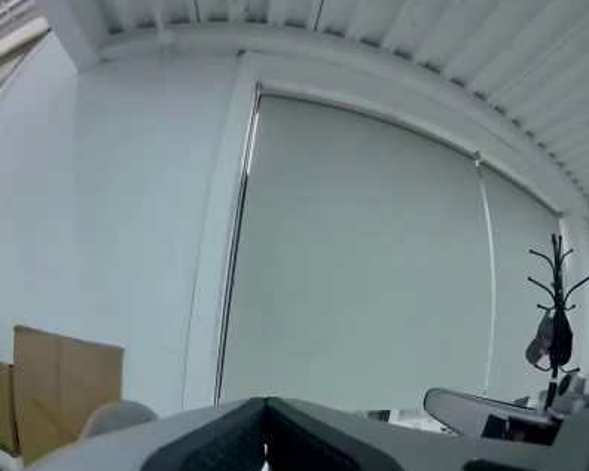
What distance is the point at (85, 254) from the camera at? Around 74.3cm
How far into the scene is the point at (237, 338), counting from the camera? Around 93.9cm
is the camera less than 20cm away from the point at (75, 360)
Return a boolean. False
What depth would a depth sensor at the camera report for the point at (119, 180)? Around 88.3cm
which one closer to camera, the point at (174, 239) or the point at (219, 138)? The point at (174, 239)
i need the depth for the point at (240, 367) Around 89.8cm
